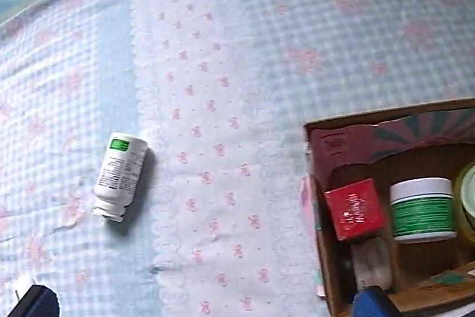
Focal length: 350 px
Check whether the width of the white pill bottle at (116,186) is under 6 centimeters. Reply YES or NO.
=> YES
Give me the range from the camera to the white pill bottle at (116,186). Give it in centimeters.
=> 41.1 centimeters
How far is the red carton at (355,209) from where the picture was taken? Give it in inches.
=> 10.2 inches
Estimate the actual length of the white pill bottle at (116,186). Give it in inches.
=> 4.2 inches
